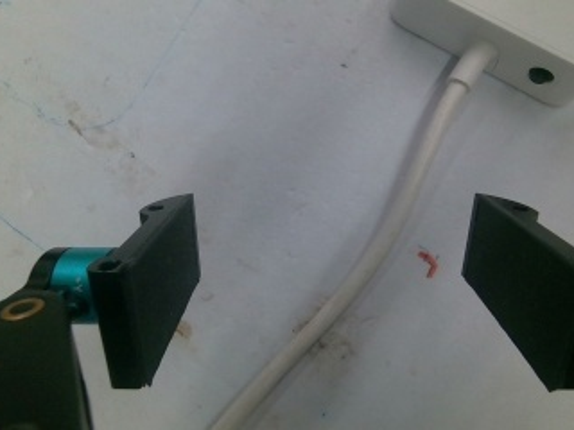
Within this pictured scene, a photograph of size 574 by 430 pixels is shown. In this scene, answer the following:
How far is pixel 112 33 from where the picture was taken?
7.49 inches

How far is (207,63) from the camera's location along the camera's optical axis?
0.596 ft

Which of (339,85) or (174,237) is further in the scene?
(339,85)

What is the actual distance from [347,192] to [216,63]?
3.37 inches

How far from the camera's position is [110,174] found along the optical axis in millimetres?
184

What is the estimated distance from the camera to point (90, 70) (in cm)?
19.0

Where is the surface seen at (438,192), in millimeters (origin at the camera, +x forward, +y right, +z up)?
(162, 64, 9)

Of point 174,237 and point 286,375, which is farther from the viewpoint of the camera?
point 286,375

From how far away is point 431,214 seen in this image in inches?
6.35

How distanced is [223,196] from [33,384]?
0.13 meters

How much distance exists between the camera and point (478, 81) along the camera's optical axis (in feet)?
0.54

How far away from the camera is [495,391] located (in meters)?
0.15

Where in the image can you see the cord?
[384,242]

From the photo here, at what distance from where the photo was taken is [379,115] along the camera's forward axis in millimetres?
168

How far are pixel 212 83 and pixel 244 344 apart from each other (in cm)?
11.8

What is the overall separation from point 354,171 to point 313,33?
0.07 metres

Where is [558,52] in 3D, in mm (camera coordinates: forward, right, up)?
(132, 95, 57)
